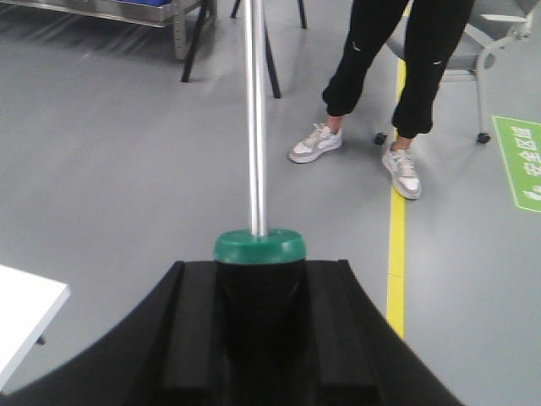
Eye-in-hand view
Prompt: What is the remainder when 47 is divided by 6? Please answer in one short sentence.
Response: The remainder is 5.

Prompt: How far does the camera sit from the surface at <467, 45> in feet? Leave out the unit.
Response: 6.0

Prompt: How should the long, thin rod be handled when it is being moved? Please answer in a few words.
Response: Grip firmly and move slowly

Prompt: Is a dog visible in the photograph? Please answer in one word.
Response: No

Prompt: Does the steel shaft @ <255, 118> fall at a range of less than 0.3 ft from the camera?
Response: nope

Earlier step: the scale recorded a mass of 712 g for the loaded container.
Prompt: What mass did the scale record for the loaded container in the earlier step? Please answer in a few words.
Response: 712 g

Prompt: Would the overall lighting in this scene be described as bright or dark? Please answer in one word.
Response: Bright

